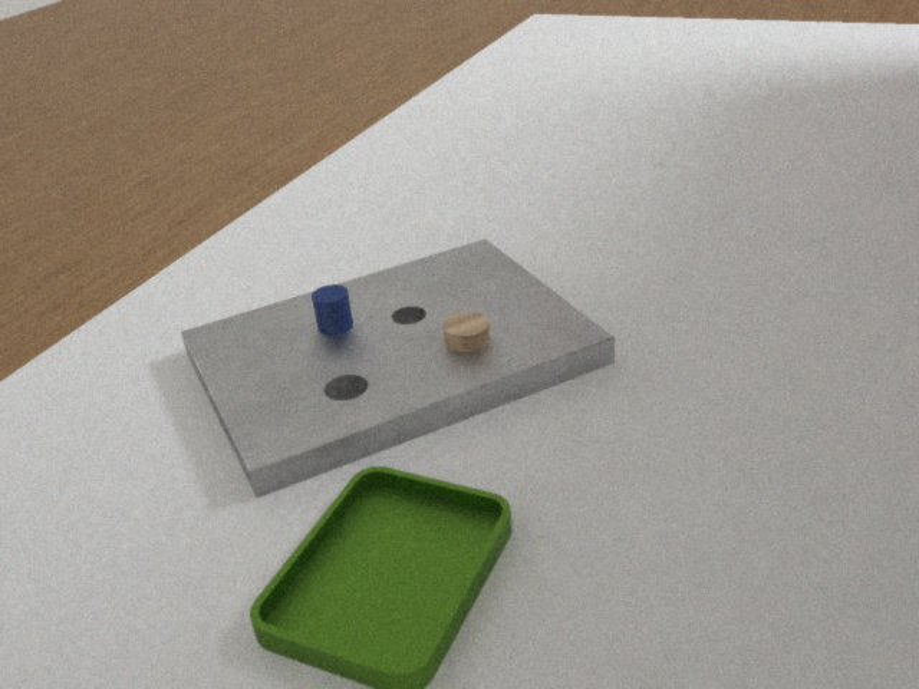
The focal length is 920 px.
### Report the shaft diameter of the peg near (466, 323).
Roughly 0.9in.

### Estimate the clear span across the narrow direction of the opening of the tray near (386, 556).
Roughly 2.6in.

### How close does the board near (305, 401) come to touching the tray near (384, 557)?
Roughly 0.8in.

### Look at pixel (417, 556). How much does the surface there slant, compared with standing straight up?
Roughly 90 deg.

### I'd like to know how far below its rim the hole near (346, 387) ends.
Roughly 0.4in.

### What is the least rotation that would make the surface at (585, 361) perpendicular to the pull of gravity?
Roughly 90 deg.

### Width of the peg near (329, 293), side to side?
Roughly 0.8in.

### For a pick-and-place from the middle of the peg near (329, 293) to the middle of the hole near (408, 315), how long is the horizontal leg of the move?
Roughly 1.6in.

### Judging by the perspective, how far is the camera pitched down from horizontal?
Roughly 33 deg.

